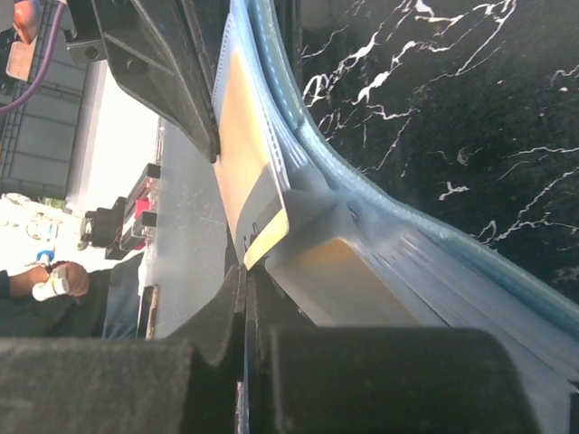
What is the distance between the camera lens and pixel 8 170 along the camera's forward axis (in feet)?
6.229

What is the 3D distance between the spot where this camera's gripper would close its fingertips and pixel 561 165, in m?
0.131

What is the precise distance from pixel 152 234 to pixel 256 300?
0.759 m

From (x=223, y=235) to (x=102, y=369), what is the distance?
432 mm

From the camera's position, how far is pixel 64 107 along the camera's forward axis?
2.145 metres

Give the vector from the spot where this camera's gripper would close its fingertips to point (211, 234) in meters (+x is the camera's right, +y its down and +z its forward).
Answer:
(-0.085, 0.002, 0.348)

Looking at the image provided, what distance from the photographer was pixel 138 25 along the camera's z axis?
16.5cm

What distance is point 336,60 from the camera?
1.031 feet

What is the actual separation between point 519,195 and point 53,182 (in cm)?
230.0

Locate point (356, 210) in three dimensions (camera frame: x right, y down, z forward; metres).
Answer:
(0.019, -0.002, 0.115)

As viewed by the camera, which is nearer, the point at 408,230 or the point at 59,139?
the point at 408,230

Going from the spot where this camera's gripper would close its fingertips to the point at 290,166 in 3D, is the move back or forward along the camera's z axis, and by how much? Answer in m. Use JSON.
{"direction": "back", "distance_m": 0.036}

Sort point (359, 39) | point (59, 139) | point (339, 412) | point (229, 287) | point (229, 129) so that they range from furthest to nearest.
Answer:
1. point (59, 139)
2. point (359, 39)
3. point (229, 129)
4. point (229, 287)
5. point (339, 412)

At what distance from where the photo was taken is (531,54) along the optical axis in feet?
0.600

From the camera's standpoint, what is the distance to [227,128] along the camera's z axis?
13.7 cm

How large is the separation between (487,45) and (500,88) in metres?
0.026

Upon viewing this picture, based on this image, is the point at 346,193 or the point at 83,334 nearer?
the point at 346,193

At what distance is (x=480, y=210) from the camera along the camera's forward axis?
0.191 metres

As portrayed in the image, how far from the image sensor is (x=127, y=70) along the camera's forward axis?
179 millimetres

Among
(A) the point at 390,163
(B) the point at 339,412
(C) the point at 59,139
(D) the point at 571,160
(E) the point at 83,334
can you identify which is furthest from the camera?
(C) the point at 59,139

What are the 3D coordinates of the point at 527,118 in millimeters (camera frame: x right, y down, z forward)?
(103, -43, 180)

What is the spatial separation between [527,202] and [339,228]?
10.3 centimetres

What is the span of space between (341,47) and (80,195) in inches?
83.83

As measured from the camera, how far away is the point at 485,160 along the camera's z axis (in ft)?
0.636

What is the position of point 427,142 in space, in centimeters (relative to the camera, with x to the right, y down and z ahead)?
(7.6, -4.1, 22.4)

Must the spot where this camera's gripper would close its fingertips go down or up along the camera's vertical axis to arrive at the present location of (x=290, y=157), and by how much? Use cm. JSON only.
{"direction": "up", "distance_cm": 3.7}

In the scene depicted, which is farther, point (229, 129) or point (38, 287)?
point (38, 287)
